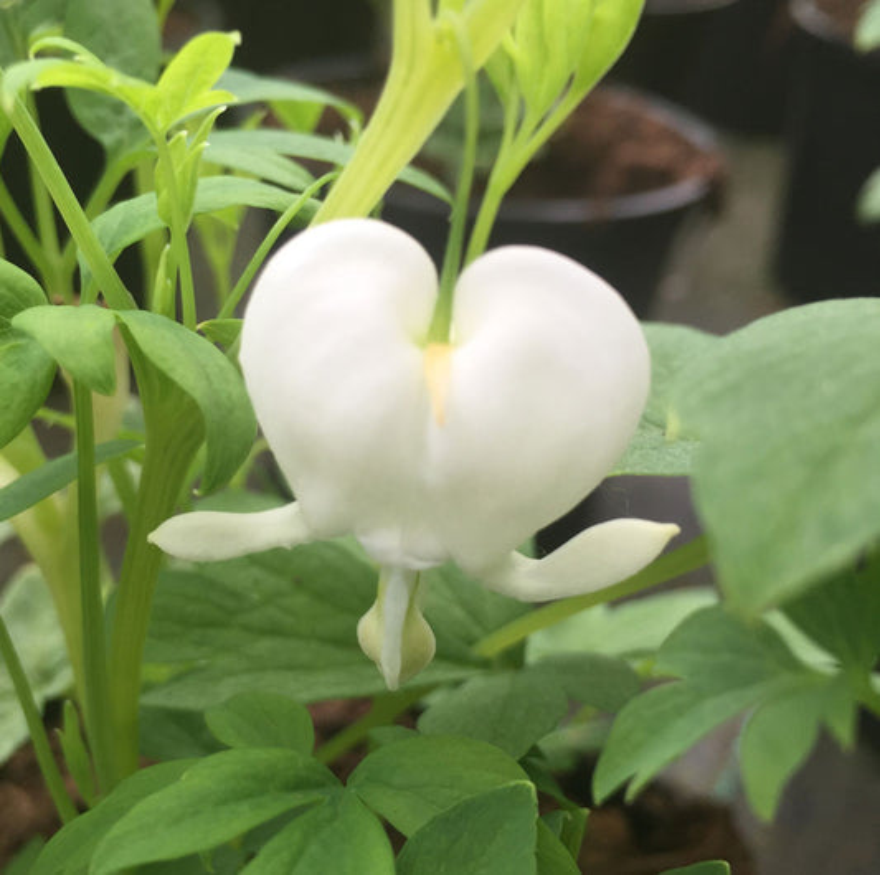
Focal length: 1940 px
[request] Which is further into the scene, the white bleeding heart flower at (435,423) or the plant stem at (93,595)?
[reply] plant stem
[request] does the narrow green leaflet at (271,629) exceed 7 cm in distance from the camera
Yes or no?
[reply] Yes.
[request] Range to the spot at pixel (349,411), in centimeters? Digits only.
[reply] 10.7
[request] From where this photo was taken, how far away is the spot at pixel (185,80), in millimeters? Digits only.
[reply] 129
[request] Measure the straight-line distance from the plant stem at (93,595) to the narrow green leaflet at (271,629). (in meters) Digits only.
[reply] 0.019
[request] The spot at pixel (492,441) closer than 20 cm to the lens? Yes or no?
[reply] Yes.
